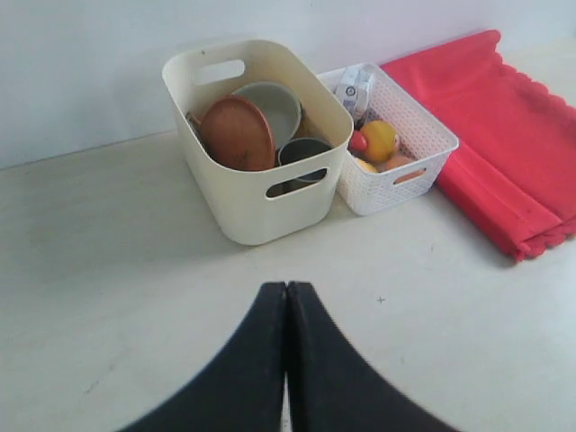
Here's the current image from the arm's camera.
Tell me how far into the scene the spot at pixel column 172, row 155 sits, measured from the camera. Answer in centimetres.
Around 66.3 centimetres

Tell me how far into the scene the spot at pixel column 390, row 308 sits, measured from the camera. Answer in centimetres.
Around 50.7 centimetres

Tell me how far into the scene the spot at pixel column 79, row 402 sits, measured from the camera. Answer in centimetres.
Around 42.9 centimetres

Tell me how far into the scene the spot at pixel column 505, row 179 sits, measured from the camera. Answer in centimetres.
Around 64.2 centimetres

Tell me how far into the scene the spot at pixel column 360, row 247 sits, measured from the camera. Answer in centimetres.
Around 56.2 centimetres

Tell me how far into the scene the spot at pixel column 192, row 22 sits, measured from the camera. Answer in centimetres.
Around 59.4 centimetres

